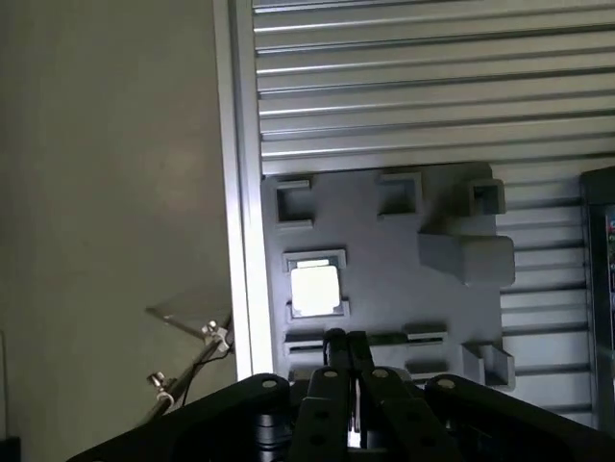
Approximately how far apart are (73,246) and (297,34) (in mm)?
1079

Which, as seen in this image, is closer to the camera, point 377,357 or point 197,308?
point 377,357

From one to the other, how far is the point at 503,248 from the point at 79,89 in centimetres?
130.8

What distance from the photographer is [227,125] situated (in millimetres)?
354

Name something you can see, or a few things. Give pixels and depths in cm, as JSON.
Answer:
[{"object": "cpu", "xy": [315, 291], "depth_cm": 33.5}]

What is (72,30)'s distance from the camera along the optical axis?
1.140 meters

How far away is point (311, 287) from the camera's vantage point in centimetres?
33.5

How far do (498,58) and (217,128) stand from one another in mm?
908

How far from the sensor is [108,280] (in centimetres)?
113.7

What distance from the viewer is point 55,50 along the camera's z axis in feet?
3.749

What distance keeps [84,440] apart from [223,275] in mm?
670

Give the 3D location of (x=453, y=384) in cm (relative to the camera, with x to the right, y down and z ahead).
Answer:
(4.0, 4.1, 10.3)

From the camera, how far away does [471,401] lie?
0.095m

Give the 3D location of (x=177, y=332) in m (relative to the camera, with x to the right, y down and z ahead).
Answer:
(-0.389, 0.291, 1.131)

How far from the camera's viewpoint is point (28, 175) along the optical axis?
114.6 cm

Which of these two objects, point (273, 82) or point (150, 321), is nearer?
point (273, 82)

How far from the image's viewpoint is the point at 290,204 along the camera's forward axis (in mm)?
348

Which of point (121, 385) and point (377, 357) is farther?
point (121, 385)
